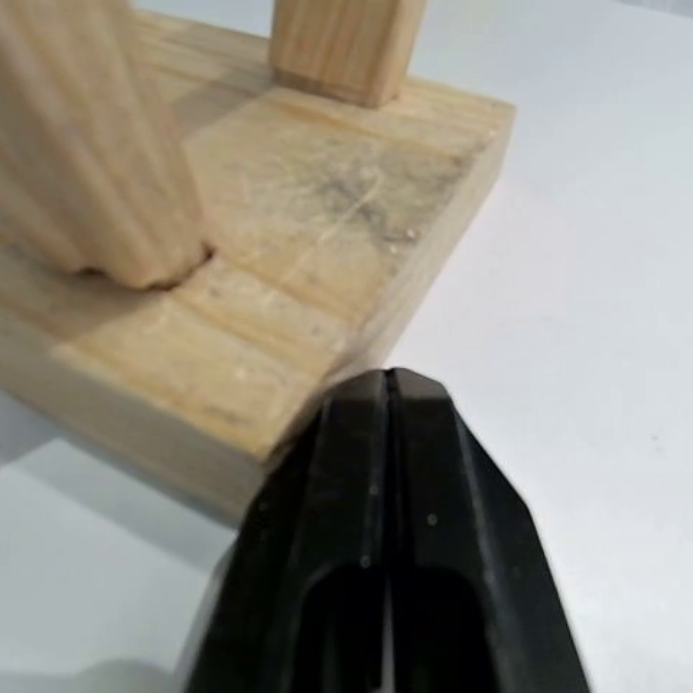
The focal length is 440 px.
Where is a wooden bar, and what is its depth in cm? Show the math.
Location: (344, 49)
Edges: (270, 53), (410, 53)
Size in the image = 410 - 270 = 140 px
True size ≈ 4.5 cm
Distance = focal length * true size / size in the image = 440 * 4.5 / 140 = 14.1 cm
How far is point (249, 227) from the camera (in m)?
0.097
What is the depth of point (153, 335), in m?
0.079
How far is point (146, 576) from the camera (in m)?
0.078
